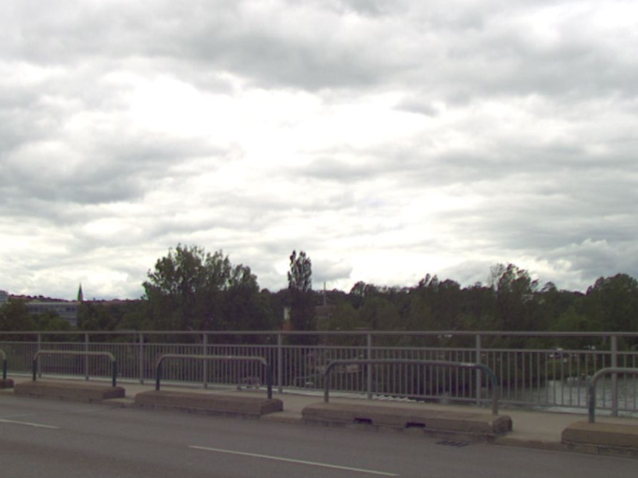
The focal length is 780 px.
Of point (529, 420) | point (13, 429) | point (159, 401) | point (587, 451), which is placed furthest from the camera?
point (159, 401)

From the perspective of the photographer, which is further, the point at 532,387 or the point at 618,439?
the point at 532,387

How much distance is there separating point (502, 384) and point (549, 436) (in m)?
3.35

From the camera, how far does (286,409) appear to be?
13321mm

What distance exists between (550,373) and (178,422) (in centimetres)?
617

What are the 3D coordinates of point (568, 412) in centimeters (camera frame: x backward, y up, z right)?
(-1266, -271, 396)

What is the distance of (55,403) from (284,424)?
18.8 feet

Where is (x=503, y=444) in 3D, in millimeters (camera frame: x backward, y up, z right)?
(-10053, -2573, 2342)

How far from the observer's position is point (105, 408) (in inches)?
564

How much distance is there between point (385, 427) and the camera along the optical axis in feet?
37.3

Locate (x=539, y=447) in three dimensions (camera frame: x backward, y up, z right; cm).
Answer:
(-985, -255, 273)

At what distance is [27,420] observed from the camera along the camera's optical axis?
1197cm

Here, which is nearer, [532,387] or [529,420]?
[529,420]

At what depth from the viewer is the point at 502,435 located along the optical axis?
1039 cm

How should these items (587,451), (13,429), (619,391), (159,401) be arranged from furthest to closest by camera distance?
(159,401) > (619,391) > (13,429) > (587,451)

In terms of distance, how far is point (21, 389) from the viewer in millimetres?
17185

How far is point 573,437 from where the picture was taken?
9.87 meters

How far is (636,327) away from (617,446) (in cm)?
328

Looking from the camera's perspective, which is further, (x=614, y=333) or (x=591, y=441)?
(x=614, y=333)

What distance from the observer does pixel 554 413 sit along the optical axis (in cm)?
1244

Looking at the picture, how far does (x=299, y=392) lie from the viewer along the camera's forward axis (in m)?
17.5

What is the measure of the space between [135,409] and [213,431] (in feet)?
12.0

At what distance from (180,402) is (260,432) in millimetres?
3646
